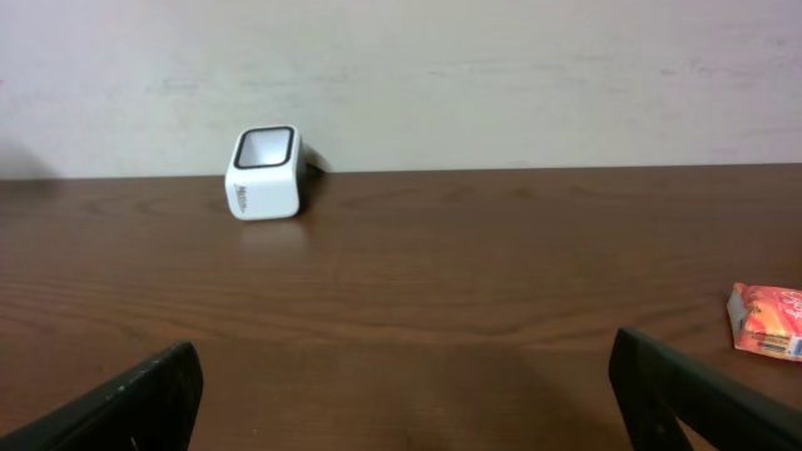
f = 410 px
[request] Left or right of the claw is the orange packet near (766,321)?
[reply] right
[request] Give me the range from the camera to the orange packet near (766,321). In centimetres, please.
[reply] 28.3
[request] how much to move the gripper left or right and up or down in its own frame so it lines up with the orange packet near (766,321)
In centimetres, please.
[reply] 25.8 right; 10.9 down
